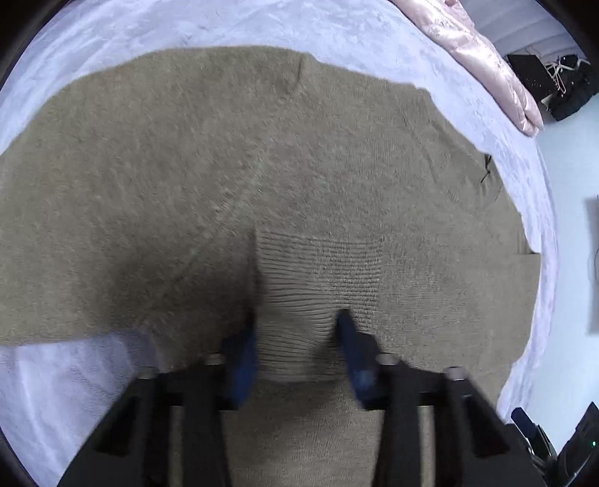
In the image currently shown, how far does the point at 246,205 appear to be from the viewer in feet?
0.309

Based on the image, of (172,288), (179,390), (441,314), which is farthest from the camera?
(441,314)

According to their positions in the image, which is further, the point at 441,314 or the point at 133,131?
the point at 441,314

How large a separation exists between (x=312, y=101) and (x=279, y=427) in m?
0.177

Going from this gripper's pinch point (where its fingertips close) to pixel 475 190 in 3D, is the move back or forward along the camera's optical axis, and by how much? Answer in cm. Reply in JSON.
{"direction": "forward", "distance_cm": 3.2}

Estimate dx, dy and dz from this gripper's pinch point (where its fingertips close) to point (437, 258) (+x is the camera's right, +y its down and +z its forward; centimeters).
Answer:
(9.0, -3.3, 0.4)

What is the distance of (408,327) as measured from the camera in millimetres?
123

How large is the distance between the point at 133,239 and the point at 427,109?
0.720ft

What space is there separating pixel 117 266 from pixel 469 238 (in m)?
0.227

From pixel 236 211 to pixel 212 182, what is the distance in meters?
0.017

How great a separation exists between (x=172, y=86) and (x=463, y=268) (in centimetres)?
22.3

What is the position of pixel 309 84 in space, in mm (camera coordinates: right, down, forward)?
(5, -101, 110)

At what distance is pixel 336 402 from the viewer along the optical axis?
10.6 cm

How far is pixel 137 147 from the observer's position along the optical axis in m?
0.074

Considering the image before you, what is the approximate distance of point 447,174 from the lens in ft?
0.478

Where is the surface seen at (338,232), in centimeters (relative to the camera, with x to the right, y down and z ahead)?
(1.8, -1.1, 10.9)

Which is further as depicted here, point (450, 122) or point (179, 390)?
point (450, 122)

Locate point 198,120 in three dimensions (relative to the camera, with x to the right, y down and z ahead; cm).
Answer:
(-4.7, -6.2, 8.6)

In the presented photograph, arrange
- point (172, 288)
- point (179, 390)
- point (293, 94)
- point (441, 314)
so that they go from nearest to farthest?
point (179, 390) → point (172, 288) → point (293, 94) → point (441, 314)

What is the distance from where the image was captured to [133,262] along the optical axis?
0.074 metres

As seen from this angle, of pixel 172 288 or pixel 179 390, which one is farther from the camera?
pixel 172 288

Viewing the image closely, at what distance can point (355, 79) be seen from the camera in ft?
0.405

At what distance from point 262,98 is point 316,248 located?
0.083m

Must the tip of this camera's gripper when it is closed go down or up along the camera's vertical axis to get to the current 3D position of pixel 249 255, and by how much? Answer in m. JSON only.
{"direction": "up", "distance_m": 0.035}

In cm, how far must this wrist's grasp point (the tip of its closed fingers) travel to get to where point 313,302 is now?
3.1

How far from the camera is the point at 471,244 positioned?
0.503 feet

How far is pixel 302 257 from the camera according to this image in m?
0.102
